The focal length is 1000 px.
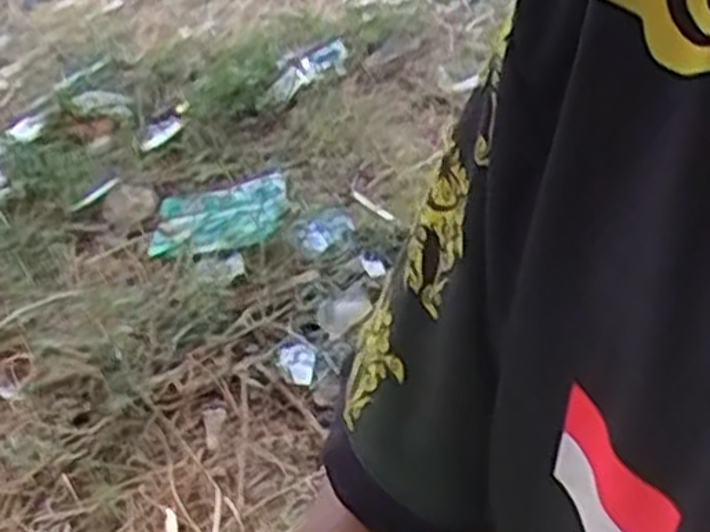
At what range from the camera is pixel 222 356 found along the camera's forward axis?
41.29 inches

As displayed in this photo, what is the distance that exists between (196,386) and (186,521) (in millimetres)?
153

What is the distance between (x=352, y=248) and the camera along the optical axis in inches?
45.51

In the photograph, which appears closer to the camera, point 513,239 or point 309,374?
point 513,239

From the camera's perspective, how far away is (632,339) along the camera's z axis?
23.1 cm

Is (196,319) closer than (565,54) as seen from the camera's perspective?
No

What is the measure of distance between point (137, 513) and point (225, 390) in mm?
159

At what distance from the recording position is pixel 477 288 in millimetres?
297

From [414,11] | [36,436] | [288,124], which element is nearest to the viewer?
[36,436]

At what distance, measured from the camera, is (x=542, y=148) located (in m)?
0.252

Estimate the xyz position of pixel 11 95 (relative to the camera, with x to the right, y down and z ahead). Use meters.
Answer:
(-0.515, -0.256, 1.496)

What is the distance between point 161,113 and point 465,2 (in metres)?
0.501

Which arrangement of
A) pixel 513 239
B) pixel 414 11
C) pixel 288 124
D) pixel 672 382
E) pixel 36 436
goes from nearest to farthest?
pixel 672 382 < pixel 513 239 < pixel 36 436 < pixel 288 124 < pixel 414 11

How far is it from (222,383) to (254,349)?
4.8cm

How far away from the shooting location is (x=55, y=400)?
3.361 feet

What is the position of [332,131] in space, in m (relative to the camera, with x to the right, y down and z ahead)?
(-0.030, -0.182, 1.349)

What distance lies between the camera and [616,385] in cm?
23.8

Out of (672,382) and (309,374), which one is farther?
(309,374)

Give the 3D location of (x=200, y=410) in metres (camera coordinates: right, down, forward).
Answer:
(-0.158, 0.147, 1.018)

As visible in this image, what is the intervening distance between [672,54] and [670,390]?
7.5cm

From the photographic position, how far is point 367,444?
0.339m

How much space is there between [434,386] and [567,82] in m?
0.119

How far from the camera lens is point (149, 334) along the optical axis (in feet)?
3.518
